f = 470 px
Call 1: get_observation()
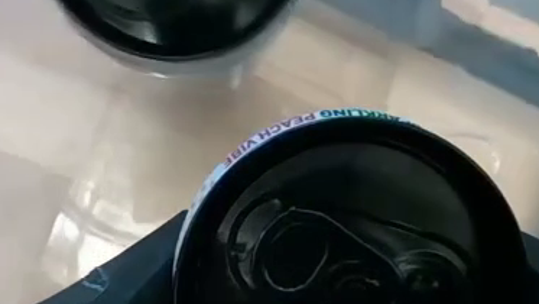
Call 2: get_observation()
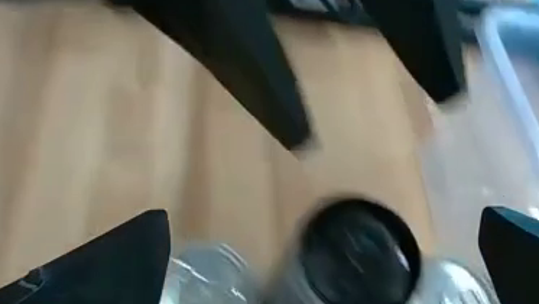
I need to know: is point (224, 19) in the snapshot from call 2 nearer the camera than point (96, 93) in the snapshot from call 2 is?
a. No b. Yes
b. Yes
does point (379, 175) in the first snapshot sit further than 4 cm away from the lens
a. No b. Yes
b. Yes
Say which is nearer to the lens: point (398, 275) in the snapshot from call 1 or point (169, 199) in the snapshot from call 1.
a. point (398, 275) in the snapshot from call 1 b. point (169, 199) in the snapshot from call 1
a. point (398, 275) in the snapshot from call 1
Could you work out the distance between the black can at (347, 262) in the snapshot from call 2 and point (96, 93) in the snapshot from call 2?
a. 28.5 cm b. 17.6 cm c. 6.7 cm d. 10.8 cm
a. 28.5 cm
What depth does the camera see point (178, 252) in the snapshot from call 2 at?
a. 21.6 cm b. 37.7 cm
a. 21.6 cm
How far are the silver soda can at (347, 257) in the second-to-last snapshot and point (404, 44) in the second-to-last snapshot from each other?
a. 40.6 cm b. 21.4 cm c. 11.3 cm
b. 21.4 cm
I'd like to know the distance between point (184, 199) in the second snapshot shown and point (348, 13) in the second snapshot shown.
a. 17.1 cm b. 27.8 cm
b. 27.8 cm
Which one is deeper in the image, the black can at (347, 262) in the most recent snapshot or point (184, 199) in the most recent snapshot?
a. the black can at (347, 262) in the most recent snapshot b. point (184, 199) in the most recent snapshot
b. point (184, 199) in the most recent snapshot
